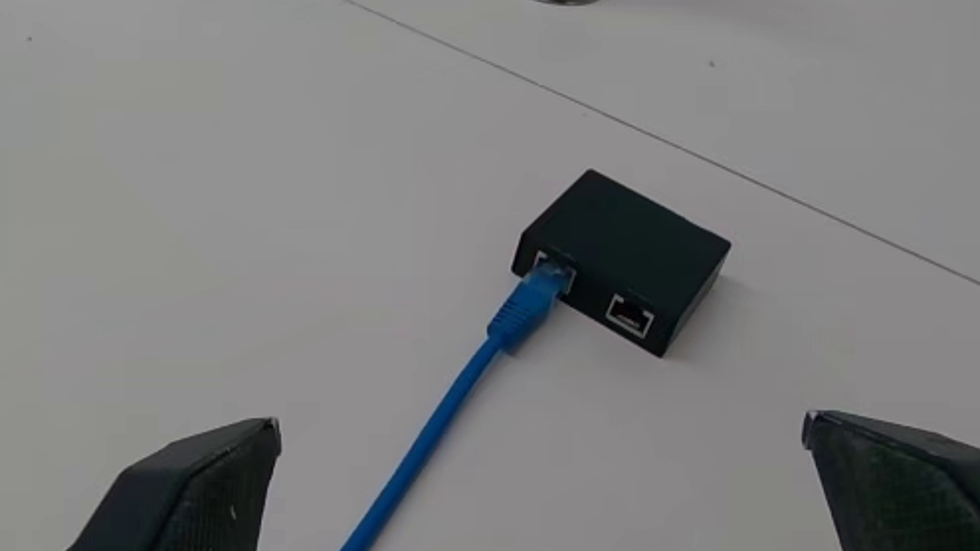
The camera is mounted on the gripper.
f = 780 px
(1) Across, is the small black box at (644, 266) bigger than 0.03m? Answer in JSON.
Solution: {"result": true}
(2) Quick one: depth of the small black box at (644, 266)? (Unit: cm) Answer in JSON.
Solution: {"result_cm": 23.4}
